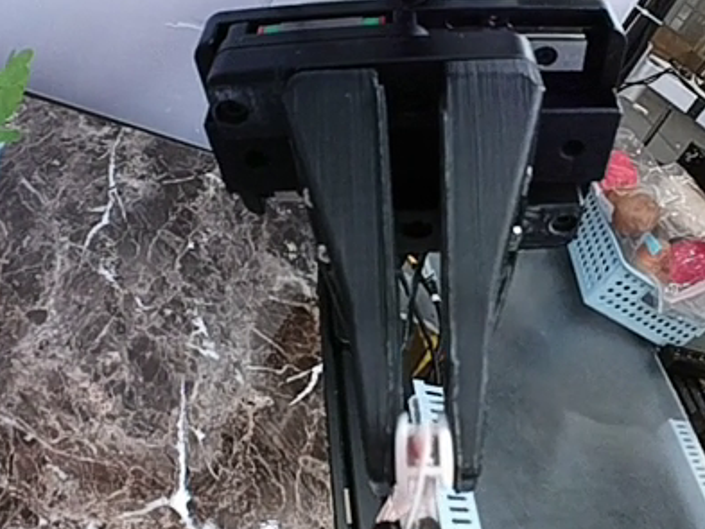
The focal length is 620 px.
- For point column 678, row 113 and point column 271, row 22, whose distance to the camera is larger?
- Seen from the camera, of point column 678, row 113 and point column 271, row 22 the further one is point column 678, row 113.
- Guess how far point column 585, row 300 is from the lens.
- The camera sees point column 585, row 300 at a depth of 29.9 in.
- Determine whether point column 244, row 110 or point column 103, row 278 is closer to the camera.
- Looking at point column 244, row 110 and point column 103, row 278, what sits nearer the lens is point column 244, row 110.
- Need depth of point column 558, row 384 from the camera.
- The image puts point column 558, row 384 at a depth of 25.3 in.
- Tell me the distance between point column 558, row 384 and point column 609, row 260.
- The vector from point column 558, row 384 to point column 609, row 260 has a length of 7.6 in.
